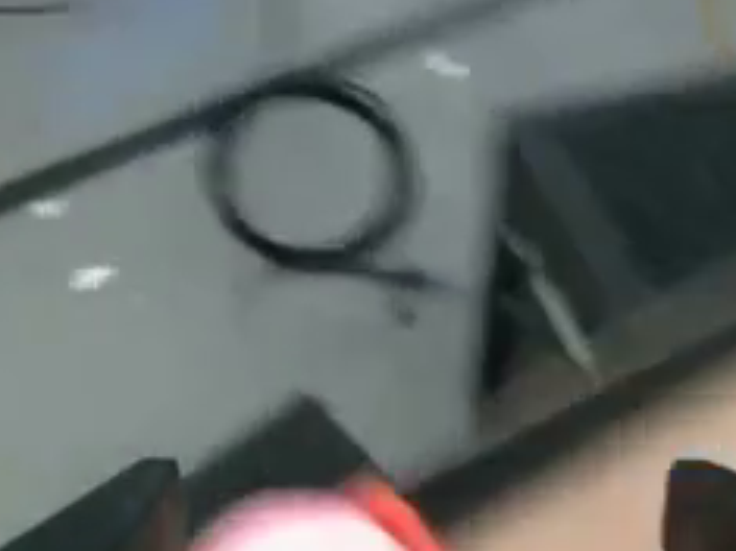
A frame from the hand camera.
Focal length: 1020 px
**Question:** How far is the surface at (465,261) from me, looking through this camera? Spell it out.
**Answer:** one hundred forty-eight centimetres

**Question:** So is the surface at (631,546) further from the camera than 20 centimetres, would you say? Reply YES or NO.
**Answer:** YES

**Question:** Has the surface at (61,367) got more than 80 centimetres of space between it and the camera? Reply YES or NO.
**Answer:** YES

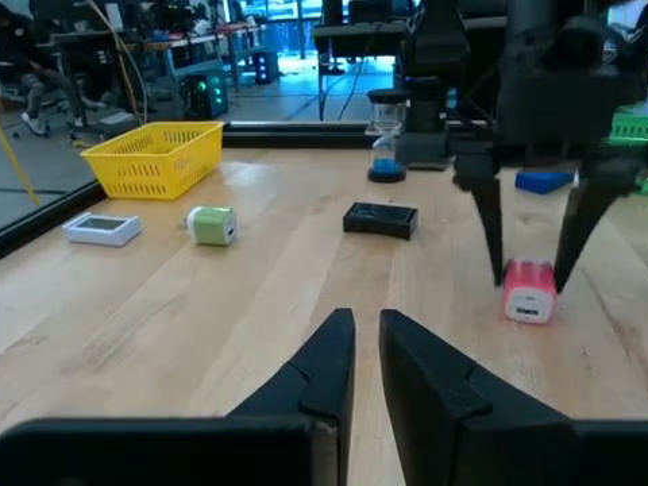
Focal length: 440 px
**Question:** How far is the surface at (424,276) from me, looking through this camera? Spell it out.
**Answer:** thirty-three centimetres

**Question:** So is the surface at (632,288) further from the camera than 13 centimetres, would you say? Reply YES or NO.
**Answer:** YES

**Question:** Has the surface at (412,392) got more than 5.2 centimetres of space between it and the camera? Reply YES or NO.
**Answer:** YES

